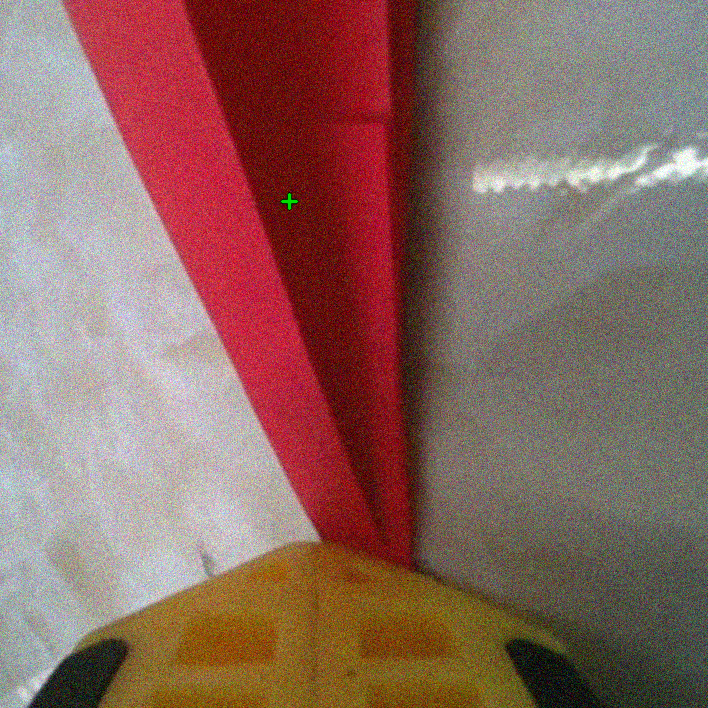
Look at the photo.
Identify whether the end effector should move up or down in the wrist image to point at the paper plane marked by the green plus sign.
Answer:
In the picture, up.
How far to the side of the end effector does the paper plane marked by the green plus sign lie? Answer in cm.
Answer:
Should be 0.4 cm left.
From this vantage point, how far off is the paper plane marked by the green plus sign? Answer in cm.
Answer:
6.3 cm, roughly.
